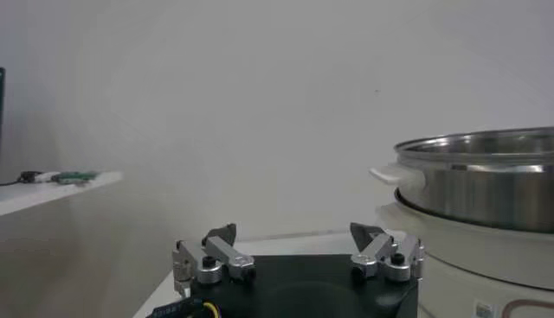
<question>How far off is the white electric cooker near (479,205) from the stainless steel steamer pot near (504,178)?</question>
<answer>Roughly 0.034 metres in a straight line.</answer>
